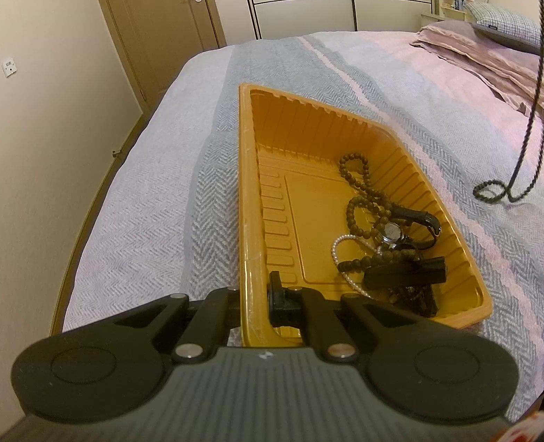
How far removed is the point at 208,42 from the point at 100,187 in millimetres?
1419

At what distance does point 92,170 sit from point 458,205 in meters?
1.80

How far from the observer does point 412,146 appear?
349 millimetres

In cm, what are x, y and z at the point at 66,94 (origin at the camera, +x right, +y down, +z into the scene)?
(-122.7, -74.9, 104.8)

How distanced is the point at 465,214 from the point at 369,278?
0.17m

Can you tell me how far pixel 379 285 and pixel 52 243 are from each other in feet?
4.71

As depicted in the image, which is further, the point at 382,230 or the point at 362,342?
the point at 382,230

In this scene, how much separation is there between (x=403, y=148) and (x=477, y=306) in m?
0.20

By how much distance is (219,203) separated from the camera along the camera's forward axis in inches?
11.99

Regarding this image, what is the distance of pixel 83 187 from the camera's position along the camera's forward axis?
4.181 ft

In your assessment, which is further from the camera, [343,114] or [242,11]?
[242,11]

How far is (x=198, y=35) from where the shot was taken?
166.0cm

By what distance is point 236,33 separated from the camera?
172.0 cm

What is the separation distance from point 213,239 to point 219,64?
2.743 ft

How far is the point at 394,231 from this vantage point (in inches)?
9.45

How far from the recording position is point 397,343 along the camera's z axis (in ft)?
0.20

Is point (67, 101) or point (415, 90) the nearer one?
point (415, 90)

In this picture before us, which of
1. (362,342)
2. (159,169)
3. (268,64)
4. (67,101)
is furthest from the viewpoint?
(67,101)

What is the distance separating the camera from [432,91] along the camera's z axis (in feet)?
1.65

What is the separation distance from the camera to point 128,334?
0.202 ft

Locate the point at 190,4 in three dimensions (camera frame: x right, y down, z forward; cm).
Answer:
(-62.9, -170.5, 143.9)

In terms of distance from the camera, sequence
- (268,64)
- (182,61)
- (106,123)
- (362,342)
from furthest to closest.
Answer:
(182,61) → (106,123) → (268,64) → (362,342)

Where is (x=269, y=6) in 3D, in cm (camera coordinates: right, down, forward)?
(-0.3, -175.5, 160.0)
